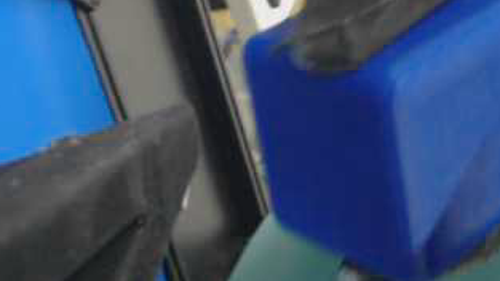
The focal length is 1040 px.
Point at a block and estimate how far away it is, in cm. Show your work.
Position in the image: (398, 128)
Edges: (391, 45), (434, 276)
Apparent span = sqrt((434 - 391)^2 + (276 - 45)^2) = 235 px
True span: about 4.1 cm
Depth = focal length * true span / apparent span = 1040 * 4.1 / 235 = 18.1 cm
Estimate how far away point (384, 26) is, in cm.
17.3
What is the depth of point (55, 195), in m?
0.110
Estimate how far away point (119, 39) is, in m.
0.677
